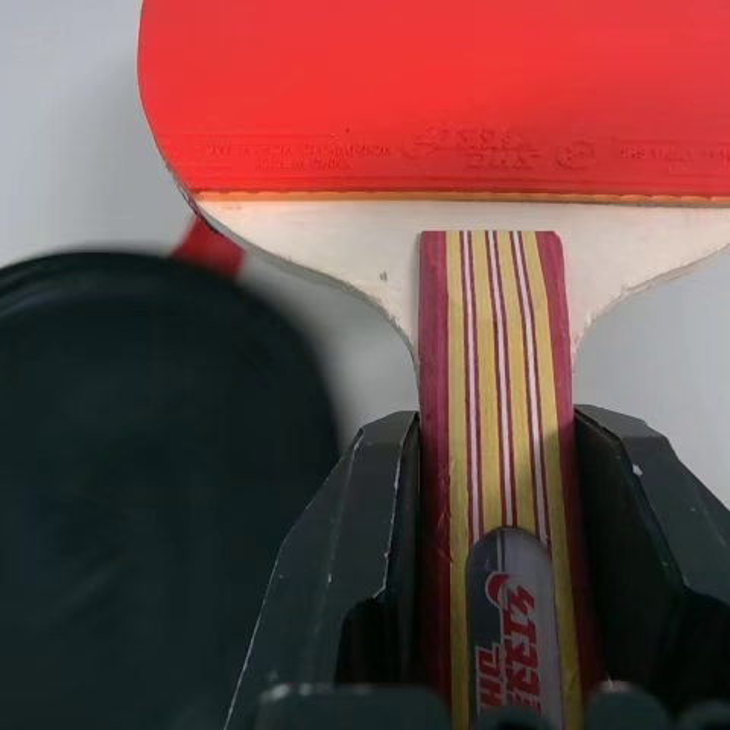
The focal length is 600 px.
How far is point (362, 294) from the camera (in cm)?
10.6
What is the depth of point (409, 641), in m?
0.07
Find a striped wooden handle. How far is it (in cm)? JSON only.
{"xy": [505, 622], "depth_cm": 7.4}
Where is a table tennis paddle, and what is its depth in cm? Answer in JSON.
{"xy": [575, 148], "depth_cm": 11.4}
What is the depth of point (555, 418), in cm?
8.8
